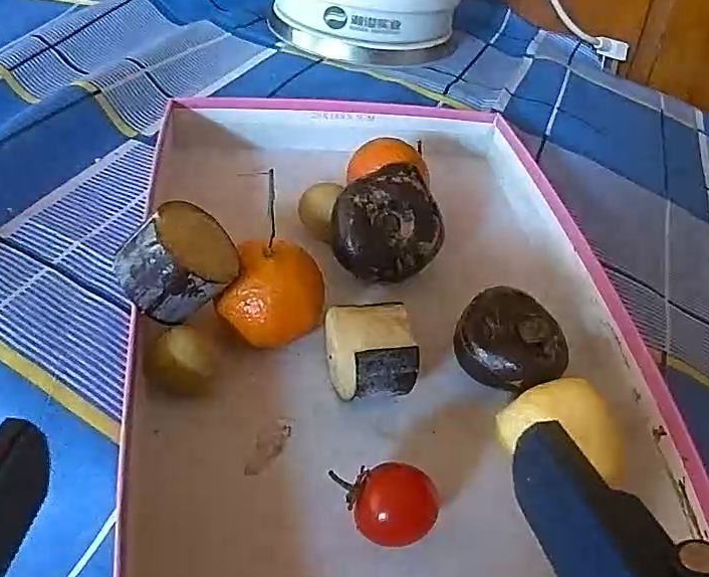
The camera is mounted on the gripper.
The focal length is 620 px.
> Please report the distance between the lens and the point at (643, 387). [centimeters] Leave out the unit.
22.0
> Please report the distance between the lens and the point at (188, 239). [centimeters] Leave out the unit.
19.7
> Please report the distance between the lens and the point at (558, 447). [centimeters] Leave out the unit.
9.9
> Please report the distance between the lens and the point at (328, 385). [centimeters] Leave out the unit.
22.5
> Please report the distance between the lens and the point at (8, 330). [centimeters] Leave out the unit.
21.3
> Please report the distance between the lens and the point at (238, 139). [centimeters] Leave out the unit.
32.2
